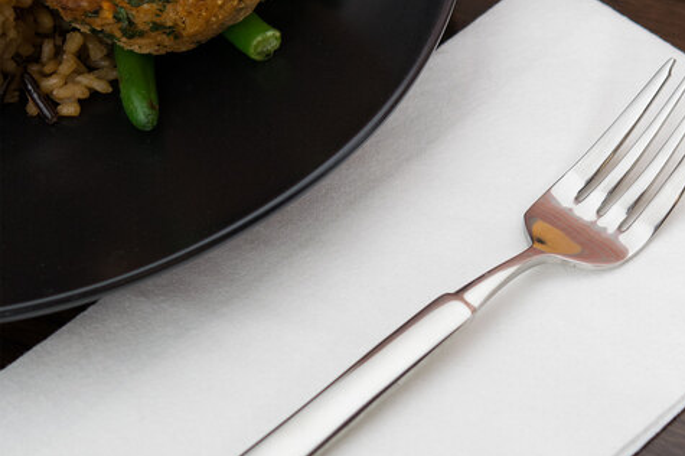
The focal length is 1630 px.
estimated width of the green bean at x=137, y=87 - 8 millimetres.
